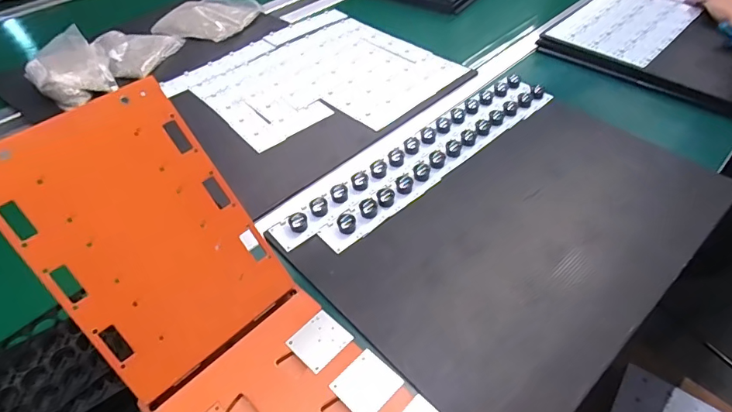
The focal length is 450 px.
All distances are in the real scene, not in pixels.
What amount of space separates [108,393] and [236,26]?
715 millimetres

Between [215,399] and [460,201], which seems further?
[460,201]

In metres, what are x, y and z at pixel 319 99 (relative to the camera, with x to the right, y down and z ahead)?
(-0.076, -0.172, 0.727)

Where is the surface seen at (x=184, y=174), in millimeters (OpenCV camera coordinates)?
(-162, -28, 402)

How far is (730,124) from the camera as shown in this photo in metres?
0.65

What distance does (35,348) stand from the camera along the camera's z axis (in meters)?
0.40

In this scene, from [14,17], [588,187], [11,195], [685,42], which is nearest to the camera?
[11,195]

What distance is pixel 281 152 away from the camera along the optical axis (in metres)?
0.64

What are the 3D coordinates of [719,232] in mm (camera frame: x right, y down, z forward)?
(715, 54, 912)

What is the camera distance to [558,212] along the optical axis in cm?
54.2

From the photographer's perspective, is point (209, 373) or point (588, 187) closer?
point (209, 373)

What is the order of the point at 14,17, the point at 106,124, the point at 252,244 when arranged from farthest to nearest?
1. the point at 14,17
2. the point at 252,244
3. the point at 106,124

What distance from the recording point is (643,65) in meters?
0.72

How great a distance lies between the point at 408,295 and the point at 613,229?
0.25 metres

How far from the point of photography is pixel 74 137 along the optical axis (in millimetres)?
364

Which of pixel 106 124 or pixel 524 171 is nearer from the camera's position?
pixel 106 124

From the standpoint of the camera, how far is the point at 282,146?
652 millimetres

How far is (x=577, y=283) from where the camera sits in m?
0.47

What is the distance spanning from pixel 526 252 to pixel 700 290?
3.894 ft

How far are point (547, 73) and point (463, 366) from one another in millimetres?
596

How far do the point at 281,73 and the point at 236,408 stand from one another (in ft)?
1.88

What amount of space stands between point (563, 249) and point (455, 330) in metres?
0.16

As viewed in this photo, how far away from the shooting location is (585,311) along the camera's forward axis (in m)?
0.45
